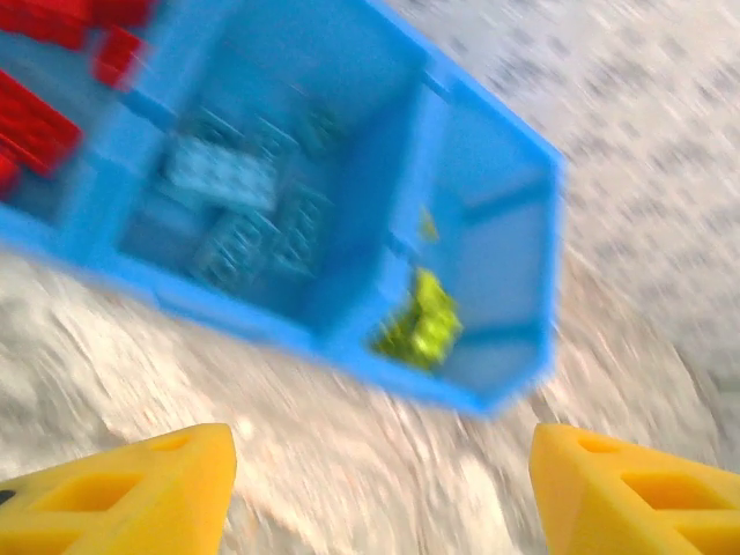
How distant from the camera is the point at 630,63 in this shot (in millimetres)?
383

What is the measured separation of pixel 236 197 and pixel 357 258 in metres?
0.089

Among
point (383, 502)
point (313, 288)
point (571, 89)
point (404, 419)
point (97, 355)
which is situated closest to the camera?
point (97, 355)

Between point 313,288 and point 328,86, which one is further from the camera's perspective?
point 328,86

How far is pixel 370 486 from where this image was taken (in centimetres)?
35.7

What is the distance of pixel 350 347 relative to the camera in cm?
29.3

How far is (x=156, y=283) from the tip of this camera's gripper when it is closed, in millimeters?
200

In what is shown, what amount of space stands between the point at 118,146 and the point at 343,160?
22.0cm

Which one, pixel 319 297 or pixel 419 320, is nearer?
pixel 319 297

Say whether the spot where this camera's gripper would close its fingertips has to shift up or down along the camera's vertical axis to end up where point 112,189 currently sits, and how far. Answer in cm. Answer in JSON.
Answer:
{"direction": "up", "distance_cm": 7.5}

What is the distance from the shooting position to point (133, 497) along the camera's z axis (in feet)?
0.204

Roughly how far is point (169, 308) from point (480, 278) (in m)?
0.269

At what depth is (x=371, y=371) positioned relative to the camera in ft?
1.033

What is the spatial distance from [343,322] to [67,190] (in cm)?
18.9

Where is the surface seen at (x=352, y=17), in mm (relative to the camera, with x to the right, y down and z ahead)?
(-17, -185, 319)

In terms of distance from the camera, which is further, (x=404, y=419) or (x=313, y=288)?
(x=404, y=419)

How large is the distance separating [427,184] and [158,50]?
0.171 m

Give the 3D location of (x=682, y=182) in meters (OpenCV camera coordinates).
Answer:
(0.322, -0.101, 0.471)

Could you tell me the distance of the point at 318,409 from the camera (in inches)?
13.60

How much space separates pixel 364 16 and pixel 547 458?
0.321 metres

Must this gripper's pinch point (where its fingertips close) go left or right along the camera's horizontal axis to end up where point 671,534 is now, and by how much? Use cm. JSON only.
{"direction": "right", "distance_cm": 3.4}

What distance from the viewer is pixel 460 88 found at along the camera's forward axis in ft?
1.164

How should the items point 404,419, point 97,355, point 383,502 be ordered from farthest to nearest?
point 404,419
point 383,502
point 97,355

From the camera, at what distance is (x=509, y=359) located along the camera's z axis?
357mm

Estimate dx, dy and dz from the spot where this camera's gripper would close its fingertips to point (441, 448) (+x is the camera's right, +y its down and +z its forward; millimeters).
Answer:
(57, 117, 312)

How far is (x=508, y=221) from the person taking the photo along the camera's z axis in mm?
426

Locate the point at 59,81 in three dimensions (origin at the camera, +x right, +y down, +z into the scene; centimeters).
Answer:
(-20.3, -12.6, 28.8)
